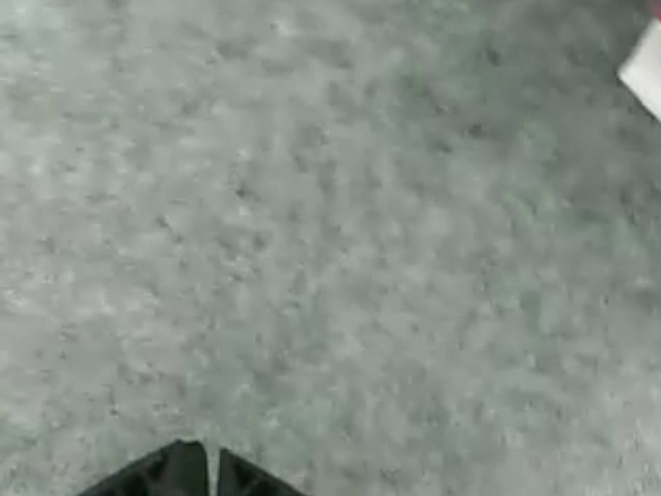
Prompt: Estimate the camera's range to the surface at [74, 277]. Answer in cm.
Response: roughly 22.4 cm

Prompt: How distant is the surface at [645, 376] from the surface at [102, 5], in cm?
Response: roughly 16.0 cm

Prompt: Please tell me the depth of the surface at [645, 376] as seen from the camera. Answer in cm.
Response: roughly 24.6 cm

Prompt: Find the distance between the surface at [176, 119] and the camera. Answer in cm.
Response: roughly 21.9 cm

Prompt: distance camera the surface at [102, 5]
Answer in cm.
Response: roughly 21.2 cm

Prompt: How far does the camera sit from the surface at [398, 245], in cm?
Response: roughly 23.0 cm

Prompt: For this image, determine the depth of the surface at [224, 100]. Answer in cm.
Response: roughly 21.9 cm

